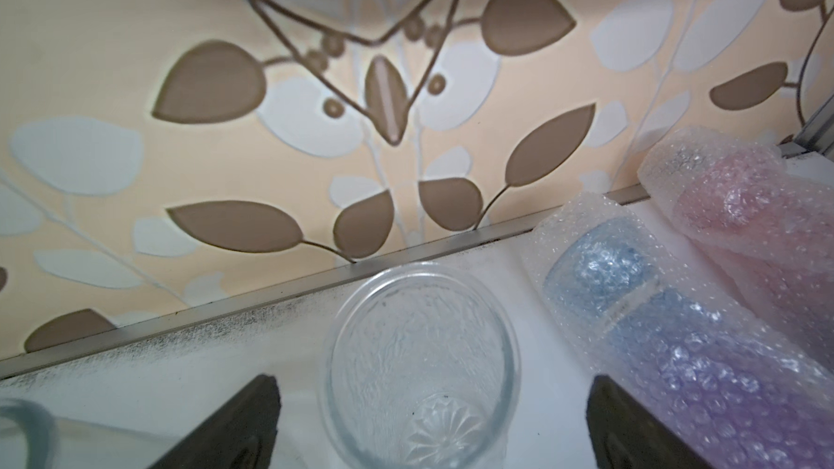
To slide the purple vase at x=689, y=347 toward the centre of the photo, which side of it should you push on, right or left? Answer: right
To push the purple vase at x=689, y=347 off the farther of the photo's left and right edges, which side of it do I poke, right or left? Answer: right
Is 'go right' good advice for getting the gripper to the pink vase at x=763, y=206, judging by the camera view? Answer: yes
